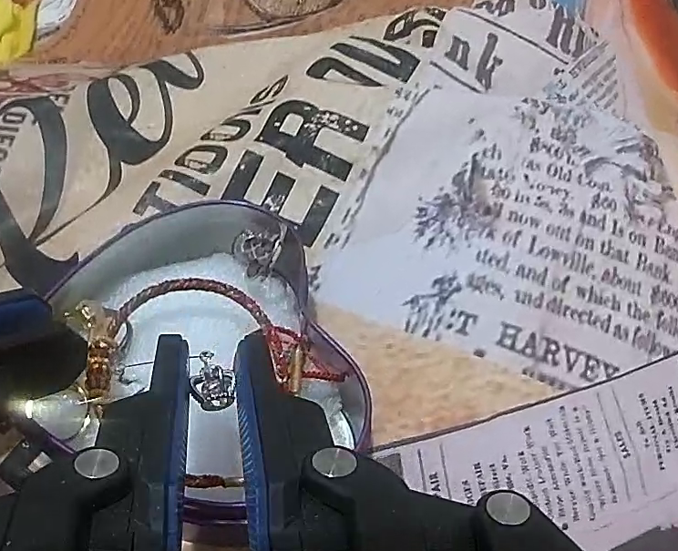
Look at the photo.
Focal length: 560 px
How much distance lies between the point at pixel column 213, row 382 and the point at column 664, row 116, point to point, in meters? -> ~0.361 m
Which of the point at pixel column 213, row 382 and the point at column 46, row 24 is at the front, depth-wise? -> the point at pixel column 213, row 382
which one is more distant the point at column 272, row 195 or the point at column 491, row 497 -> the point at column 272, row 195
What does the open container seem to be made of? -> Metal
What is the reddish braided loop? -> A bracelet
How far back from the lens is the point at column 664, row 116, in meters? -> ~0.343 m
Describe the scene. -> A black and blue gripper reaches into an open tin holding a braided bracelet and small shiny trinkets on a white lining. The tin sits on a surface covered with vintage newspaper-style print. A little wood-look surface and a bit of yellow show near the top left.
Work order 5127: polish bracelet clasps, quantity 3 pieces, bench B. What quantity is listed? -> 3 pieces
